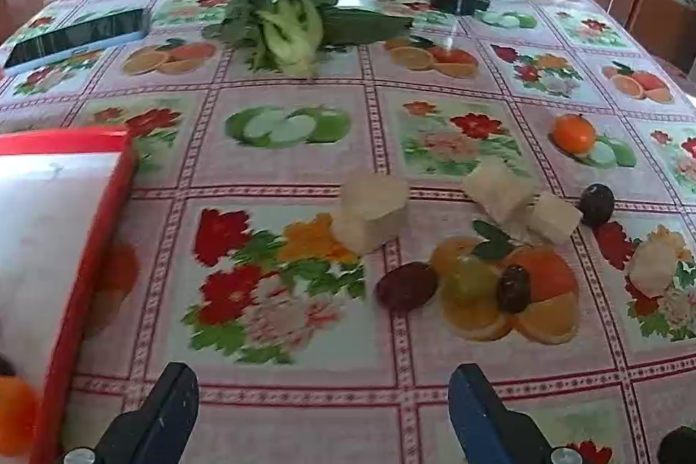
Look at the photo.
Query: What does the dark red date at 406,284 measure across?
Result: Around 2 centimeters
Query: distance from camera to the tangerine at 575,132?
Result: Around 28 centimeters
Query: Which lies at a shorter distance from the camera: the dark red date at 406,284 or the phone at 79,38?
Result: The dark red date
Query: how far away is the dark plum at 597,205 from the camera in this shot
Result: Around 24 centimeters
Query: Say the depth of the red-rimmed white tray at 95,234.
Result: Around 20 centimeters
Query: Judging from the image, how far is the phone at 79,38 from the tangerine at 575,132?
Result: Around 47 centimeters
